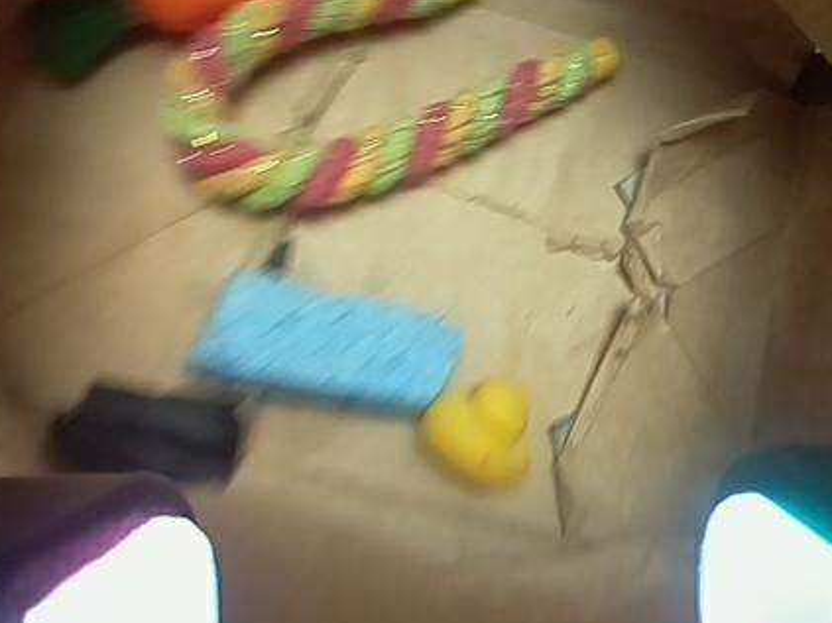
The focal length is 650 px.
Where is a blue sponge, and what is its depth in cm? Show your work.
Pixel: (286, 339)
Edge pixels: (211, 319), (447, 380)
Size in pixels = sqrt((447 - 211)^2 + (380 - 319)^2) = 244 px
Physical size: about 6.5 cm
Distance from the camera = focal length * physical size / size in pixels = 650 * 6.5 / 244 = 17.3 cm
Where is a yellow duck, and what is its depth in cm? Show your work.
Pixel: (473, 431)
Edge pixels: (424, 433), (524, 430)
Size in pixels = sqrt((524 - 424)^2 + (433 - 430)^2) = 100 px
Physical size: about 2.8 cm
Distance from the camera = focal length * physical size / size in pixels = 650 * 2.8 / 100 = 18.2 cm
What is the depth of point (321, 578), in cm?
18.8
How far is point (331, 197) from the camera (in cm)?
18.4
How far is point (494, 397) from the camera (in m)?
0.181
